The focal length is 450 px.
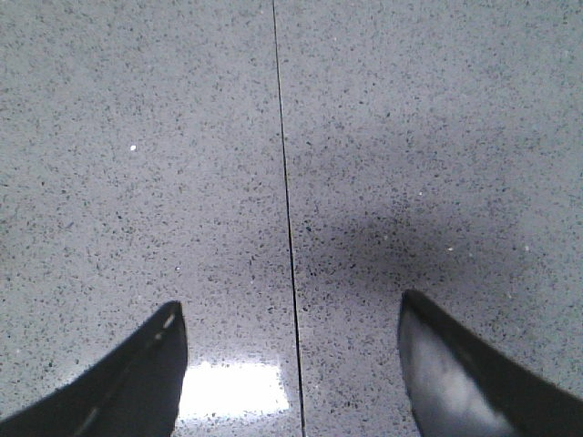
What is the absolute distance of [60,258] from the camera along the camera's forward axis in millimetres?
312

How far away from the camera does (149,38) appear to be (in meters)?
0.34

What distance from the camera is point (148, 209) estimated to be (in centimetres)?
31.8

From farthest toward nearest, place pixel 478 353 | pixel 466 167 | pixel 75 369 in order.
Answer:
1. pixel 466 167
2. pixel 75 369
3. pixel 478 353

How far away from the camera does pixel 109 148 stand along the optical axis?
32.6 cm

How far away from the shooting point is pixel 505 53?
0.34m

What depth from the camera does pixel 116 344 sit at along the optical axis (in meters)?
0.30

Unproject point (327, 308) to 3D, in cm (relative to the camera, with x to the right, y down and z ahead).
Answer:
(2.6, 6.8, 30.6)

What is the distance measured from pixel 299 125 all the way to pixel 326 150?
0.091 feet

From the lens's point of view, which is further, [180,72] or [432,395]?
[180,72]

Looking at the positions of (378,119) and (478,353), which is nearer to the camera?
(478,353)

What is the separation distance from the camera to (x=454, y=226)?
316 mm

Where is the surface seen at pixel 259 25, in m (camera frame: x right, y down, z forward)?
(-0.023, -0.139, 0.343)

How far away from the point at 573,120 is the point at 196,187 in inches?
10.95

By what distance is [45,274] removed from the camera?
0.31 meters

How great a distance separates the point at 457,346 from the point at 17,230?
1.047 feet

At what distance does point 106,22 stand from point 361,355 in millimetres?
307

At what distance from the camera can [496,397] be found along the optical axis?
6.9 cm

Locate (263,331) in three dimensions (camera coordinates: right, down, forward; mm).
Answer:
(-17, 84, 304)

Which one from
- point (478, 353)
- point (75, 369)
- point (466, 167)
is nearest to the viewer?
point (478, 353)

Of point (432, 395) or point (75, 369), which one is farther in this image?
point (75, 369)

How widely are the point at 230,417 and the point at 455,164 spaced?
0.762 ft

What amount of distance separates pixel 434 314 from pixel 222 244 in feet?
0.75
